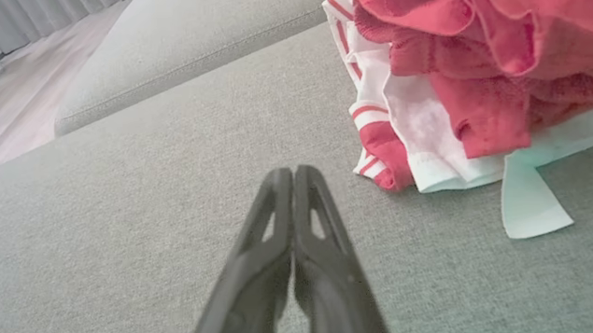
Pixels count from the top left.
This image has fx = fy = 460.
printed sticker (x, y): printed sticker not visible
which farther the surface at (221, 114) or the surface at (502, 271): the surface at (221, 114)
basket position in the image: not found
